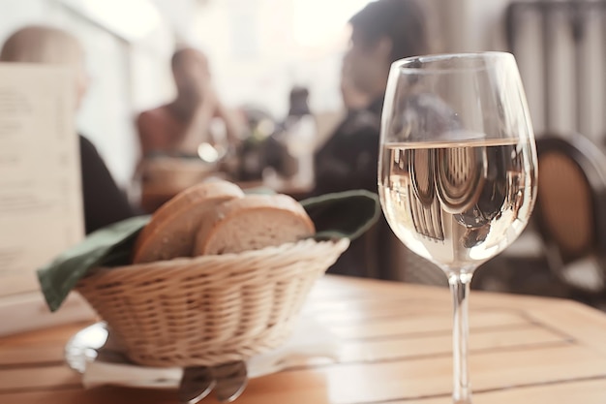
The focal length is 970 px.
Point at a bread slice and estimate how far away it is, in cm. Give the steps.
Position in the image: (253, 225)
Opposite edges: (196, 237), (306, 214)
Size in pixels = √((306 - 196)² + (237 - 214)²) = 112 px
Physical size ≈ 7.8 cm
Distance = focal length · physical size / size in pixels = 970 · 7.8 / 112 = 67.6 cm
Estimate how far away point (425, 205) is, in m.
0.574
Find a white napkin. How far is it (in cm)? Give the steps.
Position in the image: (257, 366)
Opposite edges: (82, 382), (336, 343)
Size in pixels = √((336 - 82)² + (382 - 343)²) = 257 px
Physical size ≈ 17.8 cm
Distance = focal length · physical size / size in pixels = 970 · 17.8 / 257 = 67.2 cm
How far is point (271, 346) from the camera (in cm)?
68.1
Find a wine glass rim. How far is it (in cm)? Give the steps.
Position in the image: (439, 57)
Opposite edges: (391, 66), (513, 55)
Size in pixels = √((513 - 391)² + (66 - 55)²) = 122 px
Physical size ≈ 7.5 cm
Distance = focal length · physical size / size in pixels = 970 · 7.5 / 122 = 59.6 cm
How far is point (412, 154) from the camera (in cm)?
58.0
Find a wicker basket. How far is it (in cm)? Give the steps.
Position in the image: (208, 303)
Opposite edges: (106, 321), (346, 247)
Size in pixels = √((346 - 106)² + (321 - 247)²) = 251 px
Physical size ≈ 16.9 cm
Distance = focal length · physical size / size in pixels = 970 · 16.9 / 251 = 65.3 cm
